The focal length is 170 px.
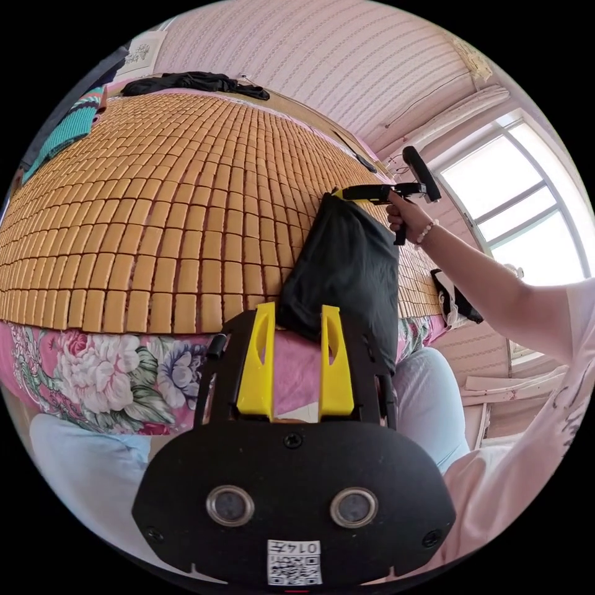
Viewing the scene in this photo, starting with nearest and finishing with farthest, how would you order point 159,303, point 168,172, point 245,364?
point 245,364 → point 159,303 → point 168,172

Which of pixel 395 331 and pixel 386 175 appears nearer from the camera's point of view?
pixel 395 331

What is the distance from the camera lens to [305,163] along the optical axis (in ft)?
1.326

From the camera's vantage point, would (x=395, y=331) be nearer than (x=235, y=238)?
No

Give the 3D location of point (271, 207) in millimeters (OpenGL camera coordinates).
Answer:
(-45, 160, -265)

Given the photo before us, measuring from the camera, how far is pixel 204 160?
22.2 centimetres

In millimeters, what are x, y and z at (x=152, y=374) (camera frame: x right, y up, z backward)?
(-137, -67, -121)

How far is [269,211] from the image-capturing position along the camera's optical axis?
26.0 cm

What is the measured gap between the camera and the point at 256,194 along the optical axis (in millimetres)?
257

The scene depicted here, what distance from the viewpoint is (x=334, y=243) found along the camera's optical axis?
0.951 feet

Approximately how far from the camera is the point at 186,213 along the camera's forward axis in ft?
0.598

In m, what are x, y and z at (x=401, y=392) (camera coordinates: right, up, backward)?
(0.232, -0.200, -0.326)

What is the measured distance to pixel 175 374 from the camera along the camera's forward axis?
0.442 feet

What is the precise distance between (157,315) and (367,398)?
185 millimetres

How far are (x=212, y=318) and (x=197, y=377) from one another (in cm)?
6.2

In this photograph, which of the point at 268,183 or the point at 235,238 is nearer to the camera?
the point at 235,238

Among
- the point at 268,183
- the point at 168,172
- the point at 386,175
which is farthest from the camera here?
the point at 386,175

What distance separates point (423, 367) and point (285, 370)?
1.173 feet

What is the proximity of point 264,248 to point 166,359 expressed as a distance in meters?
0.181

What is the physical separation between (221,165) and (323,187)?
0.874ft

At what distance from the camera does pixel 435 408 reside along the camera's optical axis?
25.7 centimetres

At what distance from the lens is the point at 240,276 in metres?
0.200
